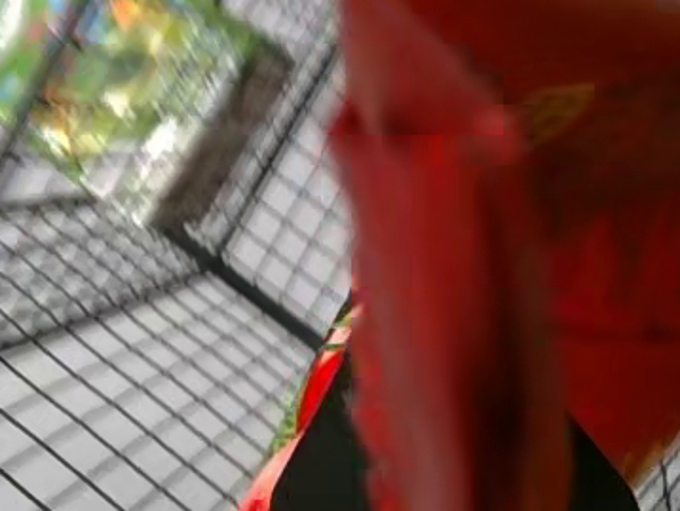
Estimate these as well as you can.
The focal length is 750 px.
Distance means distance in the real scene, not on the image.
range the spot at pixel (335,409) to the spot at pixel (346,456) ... 6 millimeters
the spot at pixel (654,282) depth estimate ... 100 millimeters
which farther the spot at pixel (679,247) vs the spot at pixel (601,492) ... the spot at pixel (679,247)
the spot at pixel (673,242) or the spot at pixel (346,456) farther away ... the spot at pixel (673,242)
